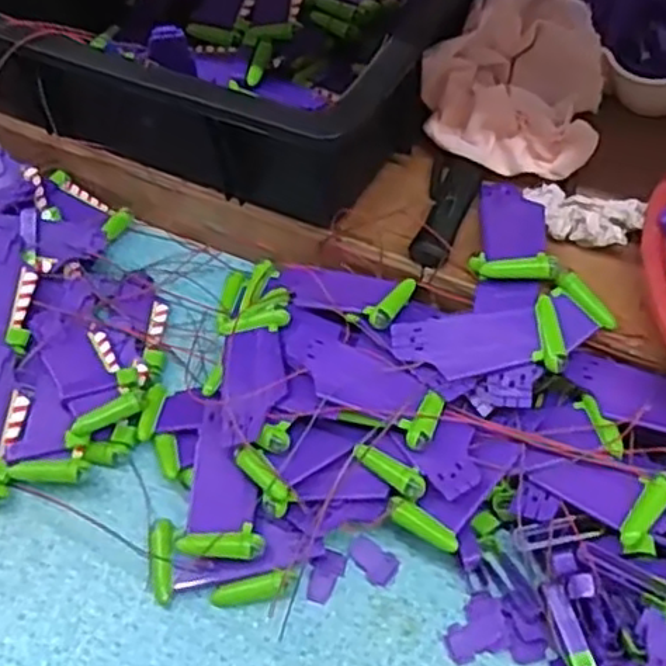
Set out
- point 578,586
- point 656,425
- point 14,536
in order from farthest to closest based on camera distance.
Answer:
1. point 14,536
2. point 656,425
3. point 578,586

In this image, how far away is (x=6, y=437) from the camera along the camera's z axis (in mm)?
470

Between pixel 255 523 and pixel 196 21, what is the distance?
360 mm

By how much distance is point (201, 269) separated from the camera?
1.803 ft

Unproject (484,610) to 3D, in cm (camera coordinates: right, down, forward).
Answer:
(7.5, 13.7, 40.9)

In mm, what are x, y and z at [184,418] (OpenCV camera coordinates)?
(-85, 48, 472)

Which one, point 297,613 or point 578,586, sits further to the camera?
point 297,613

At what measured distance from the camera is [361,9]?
1.806ft

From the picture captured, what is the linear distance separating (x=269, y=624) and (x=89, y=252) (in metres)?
0.265

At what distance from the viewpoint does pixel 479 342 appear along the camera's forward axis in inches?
17.27

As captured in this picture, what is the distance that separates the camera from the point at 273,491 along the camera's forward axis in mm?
417

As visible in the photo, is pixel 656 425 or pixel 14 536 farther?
pixel 14 536

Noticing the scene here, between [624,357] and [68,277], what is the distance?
347 mm

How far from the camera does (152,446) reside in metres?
0.473

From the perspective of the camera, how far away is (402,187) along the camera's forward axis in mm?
512

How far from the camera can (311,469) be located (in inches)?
16.87

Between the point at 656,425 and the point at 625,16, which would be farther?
the point at 625,16

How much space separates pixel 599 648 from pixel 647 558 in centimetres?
4.8

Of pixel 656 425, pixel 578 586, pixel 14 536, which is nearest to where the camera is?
pixel 578 586

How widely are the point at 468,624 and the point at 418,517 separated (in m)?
0.056

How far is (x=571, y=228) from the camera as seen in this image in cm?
46.5

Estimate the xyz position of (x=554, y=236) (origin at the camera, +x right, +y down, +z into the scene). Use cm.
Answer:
(13.0, -5.7, 46.9)

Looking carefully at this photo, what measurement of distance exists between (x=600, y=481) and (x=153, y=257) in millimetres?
335
